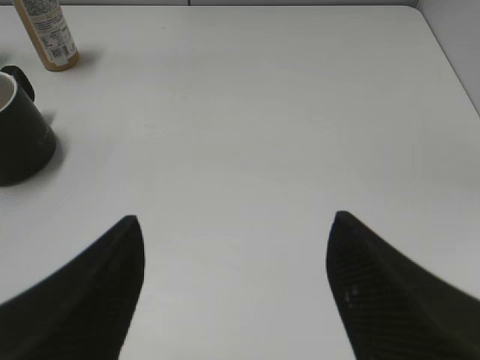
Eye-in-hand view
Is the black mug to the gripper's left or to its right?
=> Left
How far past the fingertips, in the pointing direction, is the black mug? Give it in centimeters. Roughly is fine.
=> 26 centimeters
